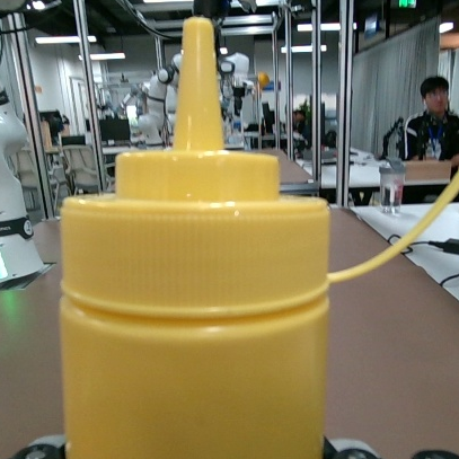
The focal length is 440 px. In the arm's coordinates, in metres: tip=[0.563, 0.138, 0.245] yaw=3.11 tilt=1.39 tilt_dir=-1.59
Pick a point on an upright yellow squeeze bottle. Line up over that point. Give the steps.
Upright yellow squeeze bottle: pixel (195, 319)
Where the gripper would land: below the image
Gap right in the image ≈ 0.007 m
Gap up in the image ≈ -0.073 m (as if seen from straight overhead; perspective puts the point's pixel above the landing spot)
Image right, in the arm's axes = (cos(yaw), sin(yaw)) = (cos(3.11), sin(3.11)) = (-1.000, 0.032)
Image up, in the arm's axes = (-sin(yaw), cos(yaw)) = (-0.032, -1.000)
Move = gap right × image right + gap up × image up = 0.007 × (-1.000, 0.032) + (-0.073) × (-0.032, -1.000) = (-0.005, 0.073) m
New position = tip + move = (0.563, 0.138) + (-0.005, 0.073) = (0.558, 0.211) m
Length of the move = √((-0.005)² + 0.073²) = 0.073 m
Already lined up (within 0.02 m)? 0.073 ≥ 0.02, so no
